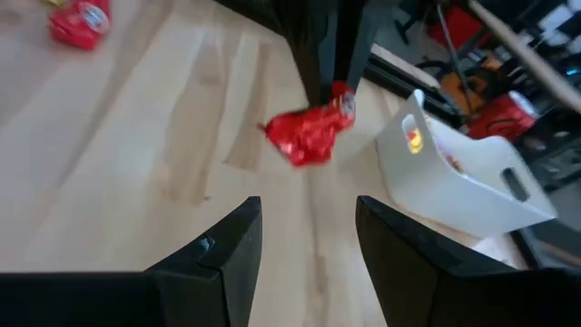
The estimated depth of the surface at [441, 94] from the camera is 23.9 inches.
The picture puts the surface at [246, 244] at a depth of 2.9 inches.
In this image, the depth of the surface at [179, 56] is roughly 12.4 inches.
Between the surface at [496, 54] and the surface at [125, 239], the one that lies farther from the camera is the surface at [496, 54].
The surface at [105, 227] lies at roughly 7.2 inches from the camera.
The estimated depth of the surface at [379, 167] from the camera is 14.8 inches.
